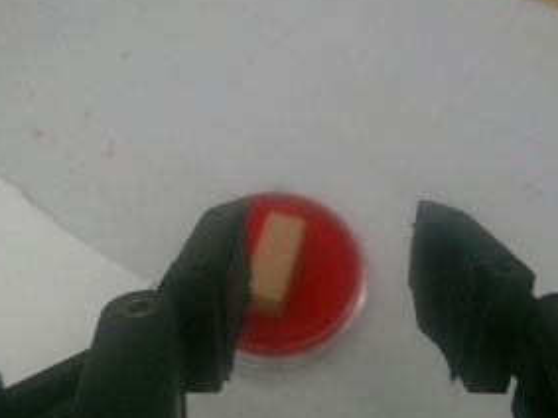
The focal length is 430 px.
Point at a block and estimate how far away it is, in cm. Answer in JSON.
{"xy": [275, 261], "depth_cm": 16.6}
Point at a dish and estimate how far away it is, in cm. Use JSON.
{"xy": [324, 282], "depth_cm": 18.1}
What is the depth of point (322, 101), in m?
0.259
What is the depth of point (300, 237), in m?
0.171
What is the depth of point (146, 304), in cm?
7.2
